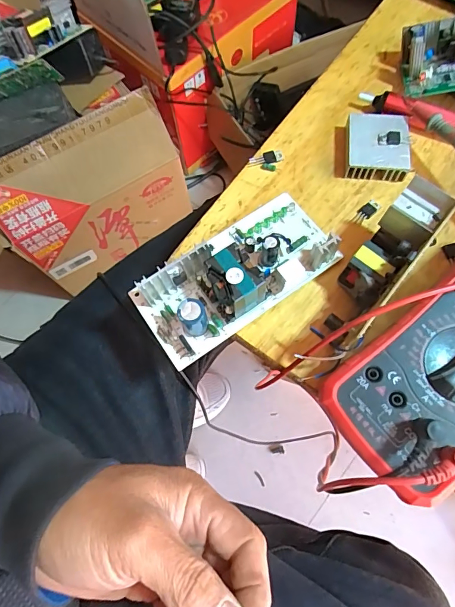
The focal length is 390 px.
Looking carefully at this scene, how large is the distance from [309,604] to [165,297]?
310mm

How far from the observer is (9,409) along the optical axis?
23.5 cm

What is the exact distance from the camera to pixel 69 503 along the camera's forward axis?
0.614 ft

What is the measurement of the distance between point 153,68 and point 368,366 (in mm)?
722

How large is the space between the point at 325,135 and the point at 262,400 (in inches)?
22.54

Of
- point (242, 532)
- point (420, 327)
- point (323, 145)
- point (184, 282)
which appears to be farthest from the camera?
point (323, 145)

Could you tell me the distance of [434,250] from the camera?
298mm

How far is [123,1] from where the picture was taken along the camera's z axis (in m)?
0.696

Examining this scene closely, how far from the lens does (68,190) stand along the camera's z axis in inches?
24.58

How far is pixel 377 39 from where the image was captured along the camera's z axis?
1.216 feet

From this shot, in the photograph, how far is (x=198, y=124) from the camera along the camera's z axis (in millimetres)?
878

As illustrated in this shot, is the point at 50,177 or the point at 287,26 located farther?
the point at 287,26

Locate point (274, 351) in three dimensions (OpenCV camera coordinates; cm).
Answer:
(3.3, 3.4, 27.8)

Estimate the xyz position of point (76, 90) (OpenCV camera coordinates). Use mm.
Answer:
(-267, -375, 693)

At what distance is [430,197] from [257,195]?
0.127 metres

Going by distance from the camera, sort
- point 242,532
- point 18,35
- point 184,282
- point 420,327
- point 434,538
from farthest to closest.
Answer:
point 434,538 > point 18,35 > point 184,282 > point 420,327 > point 242,532

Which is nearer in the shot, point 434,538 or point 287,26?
point 434,538

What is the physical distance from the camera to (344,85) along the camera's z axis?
1.166ft

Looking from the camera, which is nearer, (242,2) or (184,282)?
(184,282)

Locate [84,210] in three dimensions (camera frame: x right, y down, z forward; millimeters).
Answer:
(-238, -155, 651)

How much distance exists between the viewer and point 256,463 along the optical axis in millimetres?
760

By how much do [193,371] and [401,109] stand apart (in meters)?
0.293

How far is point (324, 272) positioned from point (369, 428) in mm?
118
